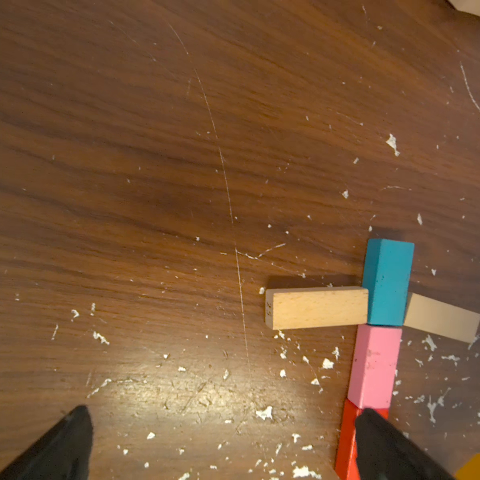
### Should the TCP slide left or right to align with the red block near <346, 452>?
right

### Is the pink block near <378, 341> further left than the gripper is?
No.

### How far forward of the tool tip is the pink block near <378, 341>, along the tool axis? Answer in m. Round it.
0.09

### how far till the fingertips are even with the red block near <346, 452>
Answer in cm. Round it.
6

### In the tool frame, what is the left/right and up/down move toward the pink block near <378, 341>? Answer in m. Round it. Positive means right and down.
[0.12, 0.06]

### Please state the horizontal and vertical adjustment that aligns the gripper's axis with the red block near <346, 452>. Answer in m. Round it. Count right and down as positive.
[0.10, 0.14]

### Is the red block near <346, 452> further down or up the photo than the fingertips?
Down.

